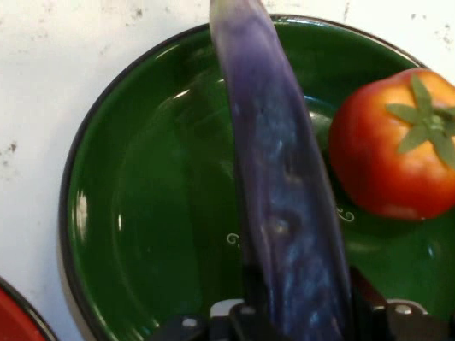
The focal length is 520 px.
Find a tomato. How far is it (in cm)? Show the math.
Location: (404, 143)
Edges: (404, 71), (404, 218)
Size in the image = 218 - 71 = 147 px
True size ≈ 7.0 cm
Depth = focal length · true size / size in the image = 520 · 7.0 / 147 = 24.8 cm
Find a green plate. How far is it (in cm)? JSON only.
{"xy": [150, 221], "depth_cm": 27.1}
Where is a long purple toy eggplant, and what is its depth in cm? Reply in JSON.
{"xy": [290, 226], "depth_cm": 16.9}
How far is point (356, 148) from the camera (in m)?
0.24
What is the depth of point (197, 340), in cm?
12.9
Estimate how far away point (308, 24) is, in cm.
28.7
